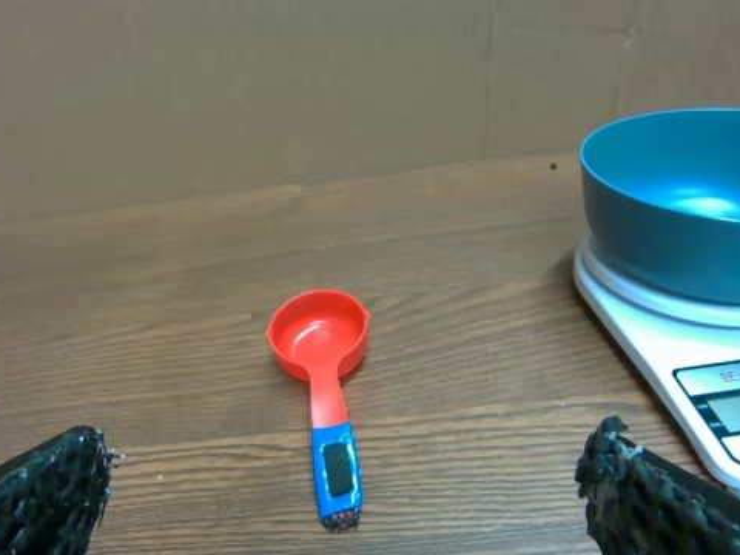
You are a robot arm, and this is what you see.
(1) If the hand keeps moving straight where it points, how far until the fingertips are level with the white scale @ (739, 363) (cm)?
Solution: Approx. 14.8 cm
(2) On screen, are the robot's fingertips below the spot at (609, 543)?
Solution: No
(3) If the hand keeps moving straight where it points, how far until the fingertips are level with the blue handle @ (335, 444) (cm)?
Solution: Approx. 12.4 cm
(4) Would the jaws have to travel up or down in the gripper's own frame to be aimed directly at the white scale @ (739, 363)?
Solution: Down
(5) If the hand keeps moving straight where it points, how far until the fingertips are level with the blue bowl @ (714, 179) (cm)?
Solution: Approx. 28.2 cm
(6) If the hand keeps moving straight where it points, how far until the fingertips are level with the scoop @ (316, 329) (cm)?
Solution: Approx. 22.1 cm
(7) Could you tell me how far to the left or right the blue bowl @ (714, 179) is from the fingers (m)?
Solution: 0.261 m right
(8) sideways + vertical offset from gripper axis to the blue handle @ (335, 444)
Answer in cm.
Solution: 0.8 cm left, then 11.8 cm down
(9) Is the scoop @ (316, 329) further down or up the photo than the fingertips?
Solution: Up
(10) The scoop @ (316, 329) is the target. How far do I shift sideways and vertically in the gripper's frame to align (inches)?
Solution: 0.9 in left, then 4.3 in down
